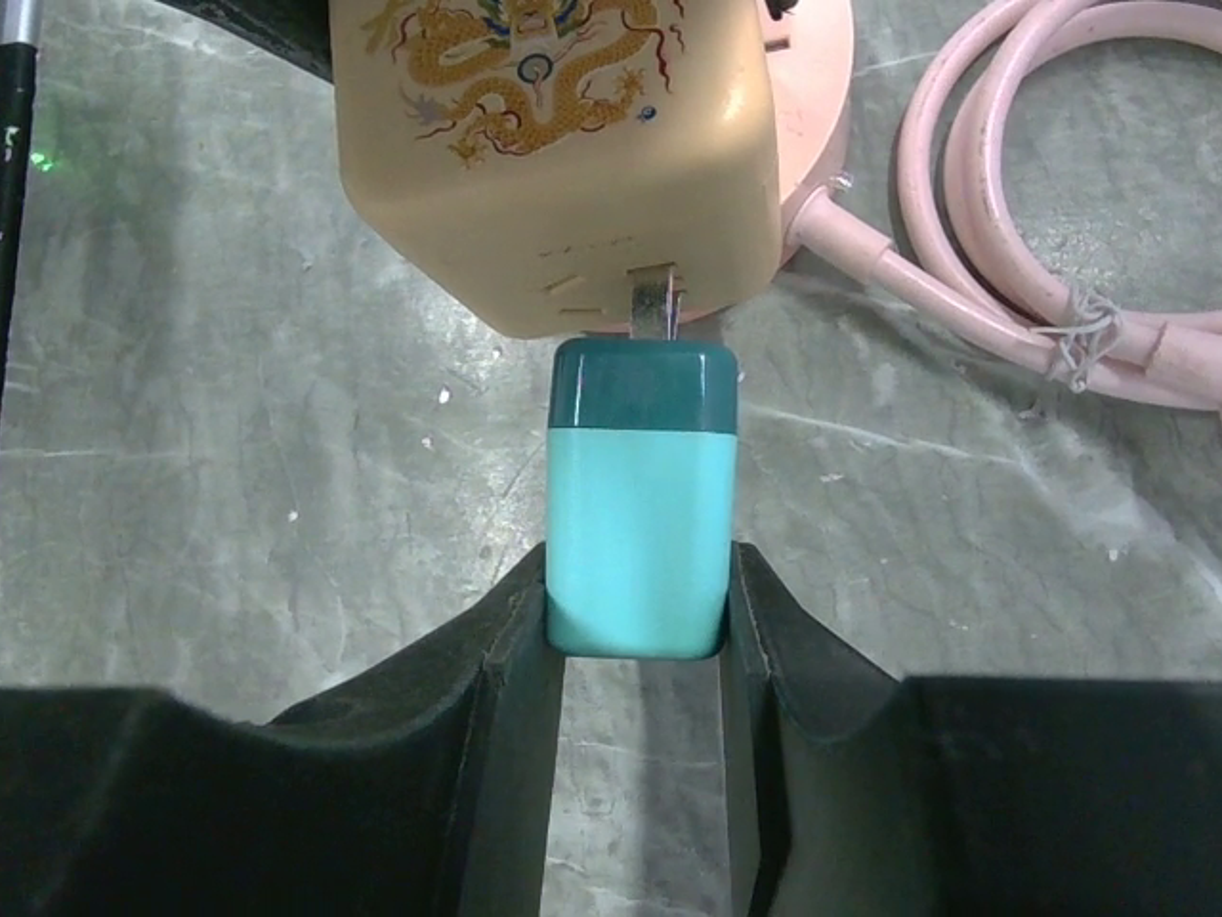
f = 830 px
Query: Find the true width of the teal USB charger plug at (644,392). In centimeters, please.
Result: 2.6 cm
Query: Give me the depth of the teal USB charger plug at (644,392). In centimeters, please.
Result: 11.6 cm
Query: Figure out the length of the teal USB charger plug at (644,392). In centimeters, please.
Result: 4.4 cm
